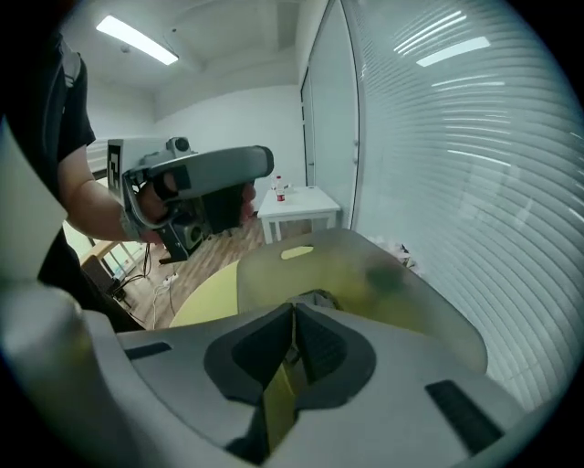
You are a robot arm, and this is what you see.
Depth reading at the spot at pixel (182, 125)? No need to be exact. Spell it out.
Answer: one thousand nine hundred sixty-three millimetres
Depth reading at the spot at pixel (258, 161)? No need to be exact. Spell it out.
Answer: ninety-eight millimetres
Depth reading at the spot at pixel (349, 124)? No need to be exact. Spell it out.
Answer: six hundred forty-eight millimetres
